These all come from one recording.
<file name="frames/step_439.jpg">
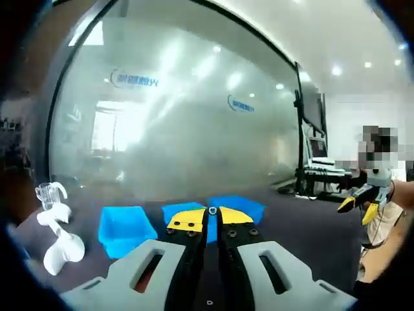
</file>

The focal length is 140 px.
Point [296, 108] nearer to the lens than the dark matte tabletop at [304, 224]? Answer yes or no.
No.

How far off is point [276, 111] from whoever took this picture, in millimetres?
Approximately 1045mm.

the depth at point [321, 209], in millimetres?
Approximately 384mm.

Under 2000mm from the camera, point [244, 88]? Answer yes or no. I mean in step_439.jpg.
Yes.

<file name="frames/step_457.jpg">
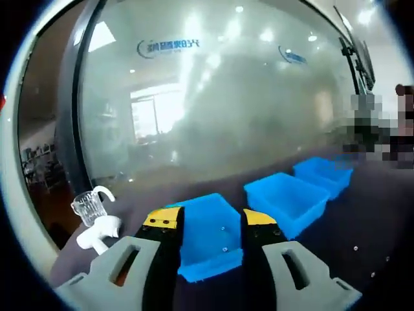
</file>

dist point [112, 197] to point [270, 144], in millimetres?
Approximately 666mm.

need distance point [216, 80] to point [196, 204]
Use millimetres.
Approximately 417mm.

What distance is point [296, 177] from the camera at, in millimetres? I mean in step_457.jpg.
Approximately 349mm.

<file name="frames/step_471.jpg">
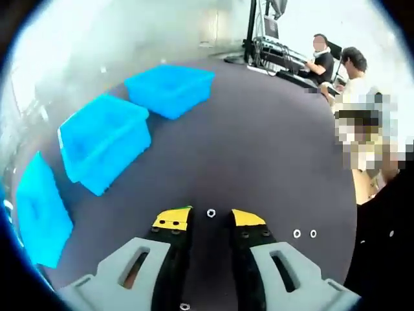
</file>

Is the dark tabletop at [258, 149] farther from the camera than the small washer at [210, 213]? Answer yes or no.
Yes.

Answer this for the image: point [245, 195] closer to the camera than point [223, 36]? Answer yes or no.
Yes.

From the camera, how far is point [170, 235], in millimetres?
Approximately 67mm.

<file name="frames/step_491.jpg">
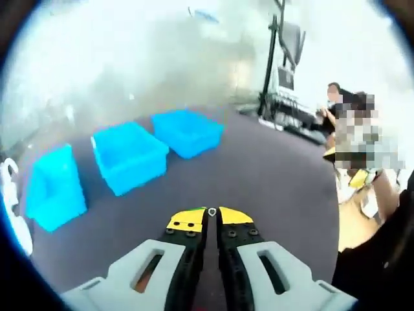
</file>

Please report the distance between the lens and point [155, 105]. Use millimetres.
Approximately 546mm.

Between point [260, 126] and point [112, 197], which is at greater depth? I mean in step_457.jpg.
Point [260, 126].

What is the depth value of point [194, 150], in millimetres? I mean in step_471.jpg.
Approximately 175mm.

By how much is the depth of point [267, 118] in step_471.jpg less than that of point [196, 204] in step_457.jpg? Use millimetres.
49mm.

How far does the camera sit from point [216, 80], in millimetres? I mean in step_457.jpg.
Approximately 461mm.

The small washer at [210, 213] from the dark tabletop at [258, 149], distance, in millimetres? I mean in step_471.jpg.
Approximately 109mm.

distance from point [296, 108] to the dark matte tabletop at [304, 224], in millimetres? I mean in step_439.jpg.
Approximately 1384mm.

